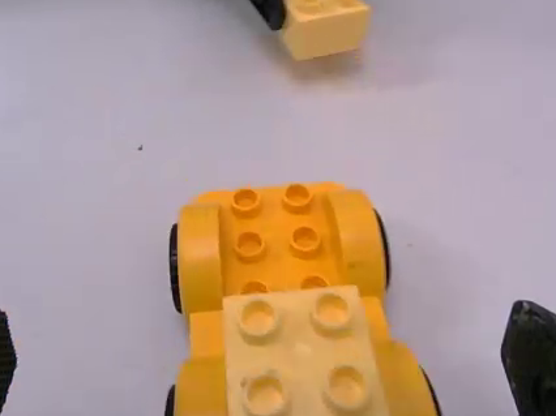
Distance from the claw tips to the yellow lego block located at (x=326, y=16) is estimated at 6 inches.
